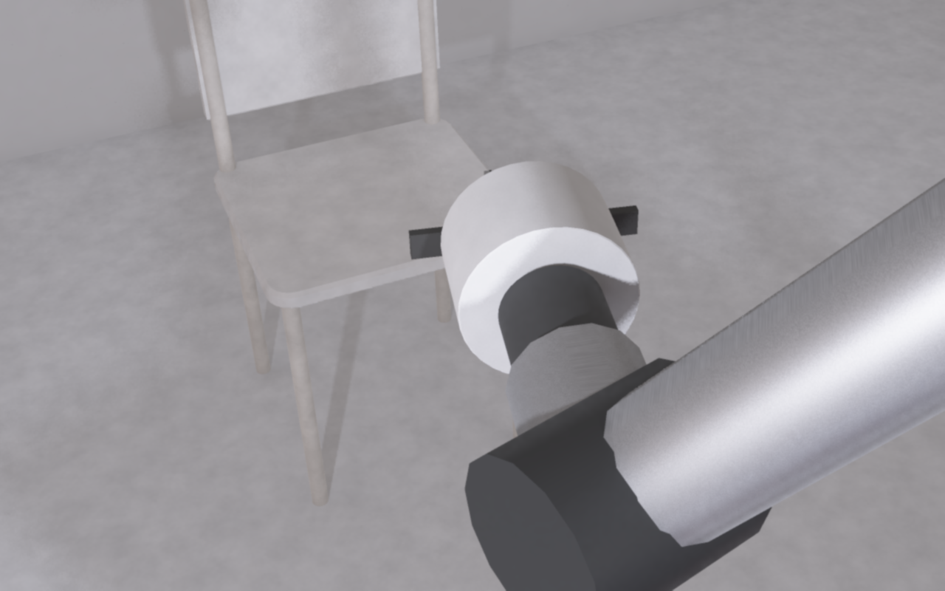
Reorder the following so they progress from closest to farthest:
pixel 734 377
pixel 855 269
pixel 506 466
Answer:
pixel 855 269 → pixel 734 377 → pixel 506 466

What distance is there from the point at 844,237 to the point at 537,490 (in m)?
2.454

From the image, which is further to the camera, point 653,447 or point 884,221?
point 653,447

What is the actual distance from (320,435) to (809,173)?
4.471 ft

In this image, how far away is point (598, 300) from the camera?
1.791 ft

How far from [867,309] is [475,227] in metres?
0.233

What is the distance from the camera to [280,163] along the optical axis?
218.8 cm

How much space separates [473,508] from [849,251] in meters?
0.175

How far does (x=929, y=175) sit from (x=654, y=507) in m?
2.714

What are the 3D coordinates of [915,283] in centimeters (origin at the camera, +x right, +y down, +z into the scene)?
(12.9, -0.4, 36.6)

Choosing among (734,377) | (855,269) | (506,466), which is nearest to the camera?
(855,269)

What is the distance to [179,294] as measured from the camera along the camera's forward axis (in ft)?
8.745

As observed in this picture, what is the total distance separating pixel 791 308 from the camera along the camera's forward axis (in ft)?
1.309

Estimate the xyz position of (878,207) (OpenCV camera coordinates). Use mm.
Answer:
(914, -197, 2833)

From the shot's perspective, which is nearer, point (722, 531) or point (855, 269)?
point (855, 269)

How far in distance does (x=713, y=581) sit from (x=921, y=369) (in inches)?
67.45

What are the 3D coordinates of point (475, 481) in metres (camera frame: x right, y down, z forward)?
(0.001, 0.069, 0.471)

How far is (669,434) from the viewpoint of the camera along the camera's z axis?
424mm

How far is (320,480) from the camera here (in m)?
2.134

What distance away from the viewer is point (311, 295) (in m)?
1.900

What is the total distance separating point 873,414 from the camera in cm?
38.7

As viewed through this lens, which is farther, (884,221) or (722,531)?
(722,531)

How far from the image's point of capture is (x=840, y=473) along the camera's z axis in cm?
218.9
